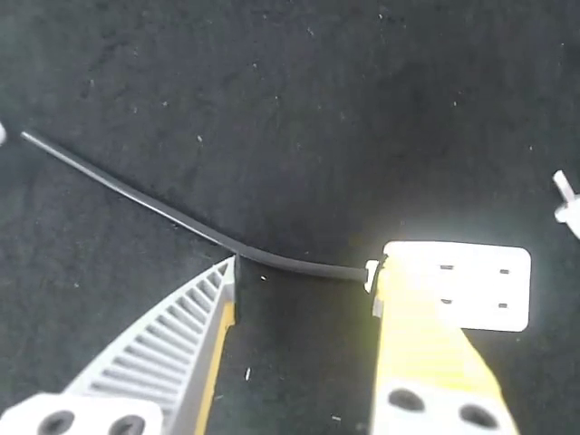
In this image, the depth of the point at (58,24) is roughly 6.1 inches.
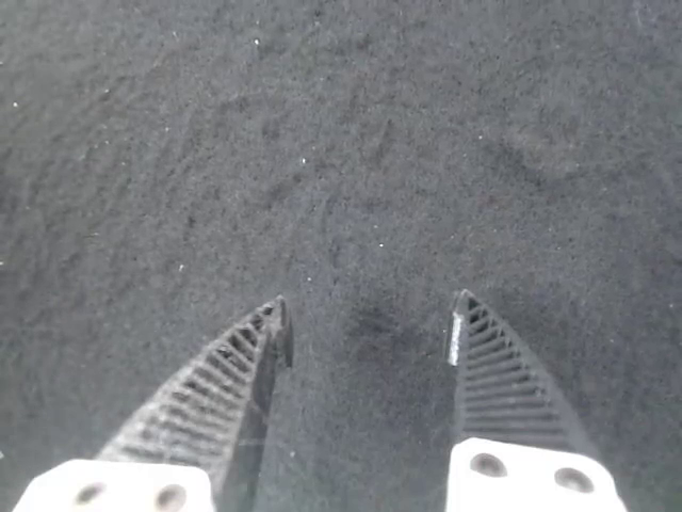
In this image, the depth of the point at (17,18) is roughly 6.9 inches.
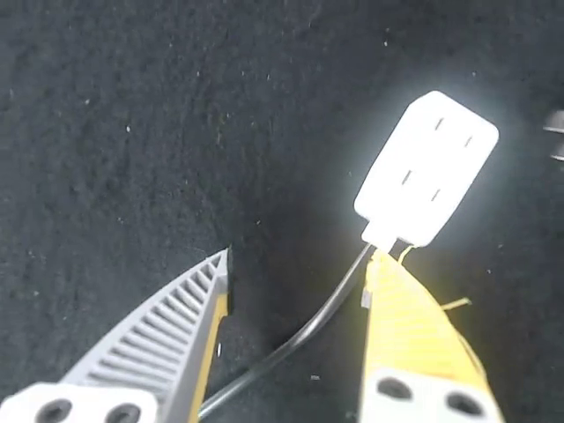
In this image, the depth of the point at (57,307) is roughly 5.7 inches.
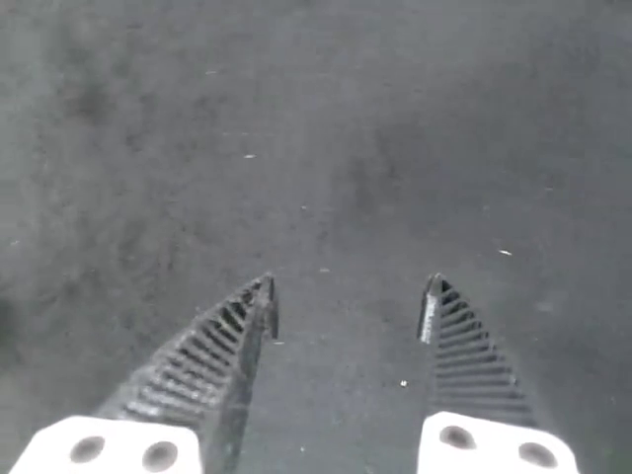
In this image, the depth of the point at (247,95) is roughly 6.1 inches.
